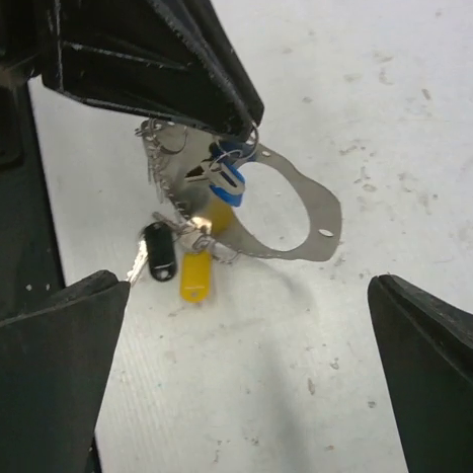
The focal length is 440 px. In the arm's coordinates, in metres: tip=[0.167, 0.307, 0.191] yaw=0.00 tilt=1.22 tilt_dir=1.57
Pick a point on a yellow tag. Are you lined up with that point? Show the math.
Yellow tag: pixel (195, 260)
Spot straight below the gripper: (252, 342)
Gap right in the image: about -0.044 m
Gap up in the image: about 0.062 m
Image right, in the arm's axes = (cos(yaw), sin(yaw)) = (cos(0.00), sin(0.00)) = (1.000, 0.000)
Image up, in the arm's axes = (-sin(yaw), cos(yaw)) = (0.000, 1.000)
Move = gap right * image right + gap up * image up = -0.044 * (1.000, 0.000) + 0.062 * (0.000, 1.000) = (-0.044, 0.062) m
Target = tip + move = (0.167, 0.307) + (-0.044, 0.062) = (0.123, 0.369) m
Length of the move = sqrt((-0.044)^2 + 0.062^2) = 0.076 m
Lined up (within 0.02 m)? 0.076 >= 0.02, so no
